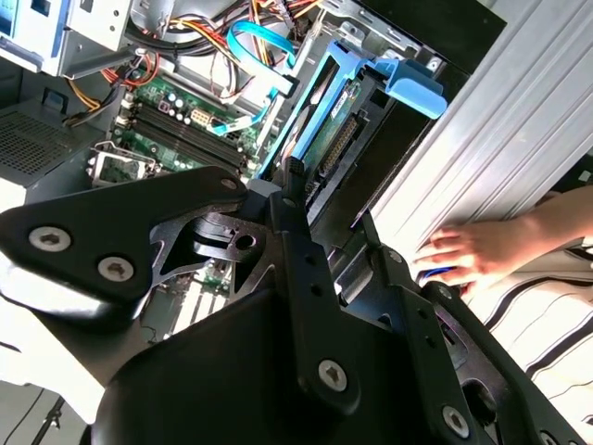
Operator: hey which is further back, pixel (18, 417) or pixel (17, 248)
Robot: Pixel (18, 417) lies farther out.
Operator: hey which is further back, pixel (412, 15) or pixel (368, 197)
Robot: Pixel (412, 15) lies farther out.
Operator: hey which is further back, pixel (318, 315) or pixel (322, 248)
Robot: Pixel (322, 248) lies farther out.
Operator: Give me the depth of pixel (206, 247).
Robot: The depth is 11 cm.
